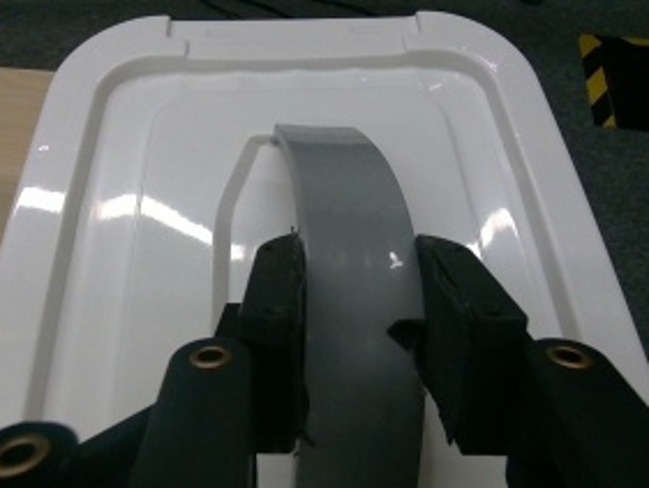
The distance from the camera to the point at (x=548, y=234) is 14.1 centimeters.
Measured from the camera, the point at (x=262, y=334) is 7.3 centimeters away.
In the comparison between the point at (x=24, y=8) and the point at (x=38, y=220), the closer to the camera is the point at (x=38, y=220).
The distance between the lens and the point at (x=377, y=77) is 18.2 centimeters.
